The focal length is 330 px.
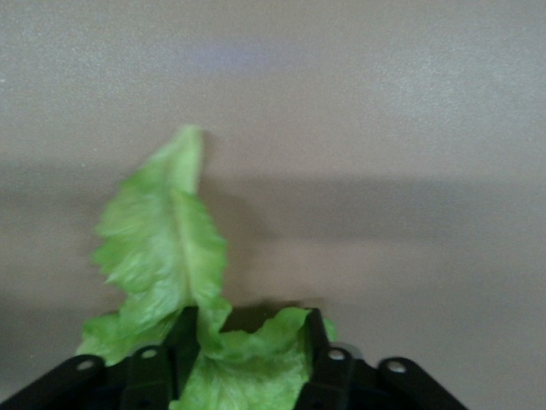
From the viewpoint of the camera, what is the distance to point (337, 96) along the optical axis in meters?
0.143

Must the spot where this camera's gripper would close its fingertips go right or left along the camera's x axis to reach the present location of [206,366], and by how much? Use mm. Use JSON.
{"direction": "left", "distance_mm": 18}

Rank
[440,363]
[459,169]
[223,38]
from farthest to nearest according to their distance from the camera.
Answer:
[440,363], [459,169], [223,38]

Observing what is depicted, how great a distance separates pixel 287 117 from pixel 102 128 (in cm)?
7.8

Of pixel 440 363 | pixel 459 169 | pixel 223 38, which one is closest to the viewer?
pixel 223 38

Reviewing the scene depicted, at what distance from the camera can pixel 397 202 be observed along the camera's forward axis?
15.6 cm

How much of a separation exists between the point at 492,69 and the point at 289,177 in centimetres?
10.3

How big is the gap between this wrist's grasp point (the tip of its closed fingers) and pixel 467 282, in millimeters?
112

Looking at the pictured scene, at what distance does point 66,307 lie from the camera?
5.97 inches

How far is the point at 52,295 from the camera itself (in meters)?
0.150

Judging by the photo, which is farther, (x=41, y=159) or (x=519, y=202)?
(x=519, y=202)

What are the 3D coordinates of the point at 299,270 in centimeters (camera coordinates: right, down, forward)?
(1.1, 3.1, 15.8)

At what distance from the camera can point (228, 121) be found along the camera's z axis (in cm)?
14.1

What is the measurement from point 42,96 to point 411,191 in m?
0.165

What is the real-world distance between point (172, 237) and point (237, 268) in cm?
3.6

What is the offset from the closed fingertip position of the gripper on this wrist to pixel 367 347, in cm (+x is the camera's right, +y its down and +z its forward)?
(5.9, 1.4, 0.7)

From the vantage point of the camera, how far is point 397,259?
0.162m

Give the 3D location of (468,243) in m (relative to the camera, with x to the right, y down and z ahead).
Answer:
(0.097, 0.019, 0.164)

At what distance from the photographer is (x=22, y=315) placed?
0.494 ft

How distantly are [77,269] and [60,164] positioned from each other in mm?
47

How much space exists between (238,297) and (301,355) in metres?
0.039

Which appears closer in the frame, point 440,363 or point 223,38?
point 223,38

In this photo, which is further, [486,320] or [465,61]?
[486,320]

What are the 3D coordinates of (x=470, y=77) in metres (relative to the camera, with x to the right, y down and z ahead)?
(0.088, -0.058, 0.147)

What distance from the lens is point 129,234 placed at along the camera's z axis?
0.437 feet

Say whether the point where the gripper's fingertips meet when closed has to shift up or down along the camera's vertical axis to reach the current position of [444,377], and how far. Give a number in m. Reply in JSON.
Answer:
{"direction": "down", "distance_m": 0.035}

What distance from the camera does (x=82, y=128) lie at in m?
0.136
